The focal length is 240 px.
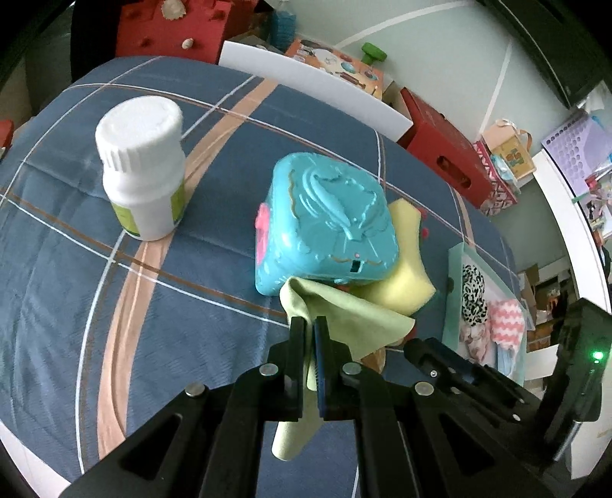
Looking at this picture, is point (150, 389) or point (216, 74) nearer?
point (150, 389)

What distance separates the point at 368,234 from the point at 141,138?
0.435 ft

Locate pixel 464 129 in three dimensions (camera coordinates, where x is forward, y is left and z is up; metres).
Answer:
(0.590, -0.569, 0.477)

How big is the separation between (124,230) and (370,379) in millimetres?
199

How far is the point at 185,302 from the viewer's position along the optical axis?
15.4 cm

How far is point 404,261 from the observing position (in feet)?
0.46

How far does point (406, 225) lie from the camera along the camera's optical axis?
0.17m

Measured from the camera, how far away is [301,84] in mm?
343

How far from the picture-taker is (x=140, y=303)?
0.14m

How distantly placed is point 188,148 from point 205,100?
3.85 inches

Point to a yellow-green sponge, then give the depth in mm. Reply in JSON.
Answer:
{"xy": [405, 268], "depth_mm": 137}

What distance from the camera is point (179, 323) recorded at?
5.78 inches

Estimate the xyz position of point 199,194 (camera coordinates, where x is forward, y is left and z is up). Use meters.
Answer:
(0.188, 0.094, 0.061)

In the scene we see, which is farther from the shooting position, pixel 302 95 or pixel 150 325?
pixel 302 95

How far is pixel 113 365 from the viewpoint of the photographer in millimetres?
113

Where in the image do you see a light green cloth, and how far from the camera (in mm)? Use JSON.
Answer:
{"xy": [345, 318], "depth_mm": 135}

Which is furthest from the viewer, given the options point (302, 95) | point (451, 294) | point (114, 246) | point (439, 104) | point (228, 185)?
point (439, 104)

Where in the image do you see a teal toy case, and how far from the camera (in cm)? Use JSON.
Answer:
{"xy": [328, 226], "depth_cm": 12.1}

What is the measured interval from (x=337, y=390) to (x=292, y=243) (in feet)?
0.22

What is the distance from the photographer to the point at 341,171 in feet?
0.46

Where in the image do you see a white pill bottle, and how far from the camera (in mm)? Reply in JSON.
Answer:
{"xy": [142, 168], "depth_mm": 92}
